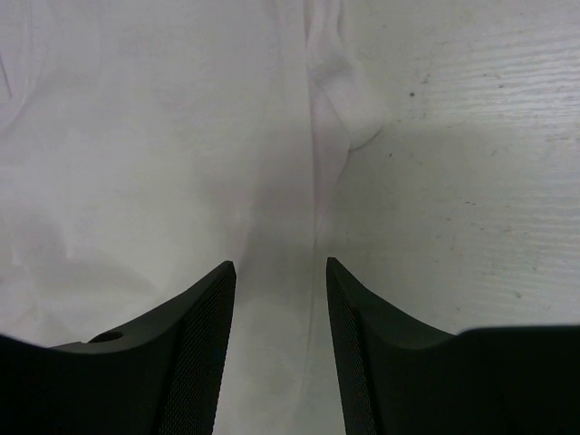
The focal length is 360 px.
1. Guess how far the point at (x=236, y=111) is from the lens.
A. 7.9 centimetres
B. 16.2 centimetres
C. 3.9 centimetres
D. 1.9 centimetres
B
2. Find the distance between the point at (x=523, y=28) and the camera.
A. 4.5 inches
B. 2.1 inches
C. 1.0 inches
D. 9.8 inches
A
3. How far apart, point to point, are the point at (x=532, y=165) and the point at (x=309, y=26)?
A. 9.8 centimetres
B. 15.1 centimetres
A
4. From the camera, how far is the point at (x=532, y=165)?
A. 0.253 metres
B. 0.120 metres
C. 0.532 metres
B
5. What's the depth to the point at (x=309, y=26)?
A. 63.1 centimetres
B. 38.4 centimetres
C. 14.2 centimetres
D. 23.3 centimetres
C
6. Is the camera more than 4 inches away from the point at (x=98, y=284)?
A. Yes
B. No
A
